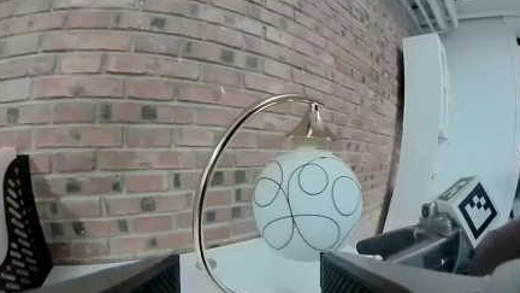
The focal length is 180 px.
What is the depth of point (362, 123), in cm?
83.5
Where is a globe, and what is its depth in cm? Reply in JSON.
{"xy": [307, 203], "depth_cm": 15.7}
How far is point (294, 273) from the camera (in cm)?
45.3
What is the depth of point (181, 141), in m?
0.454
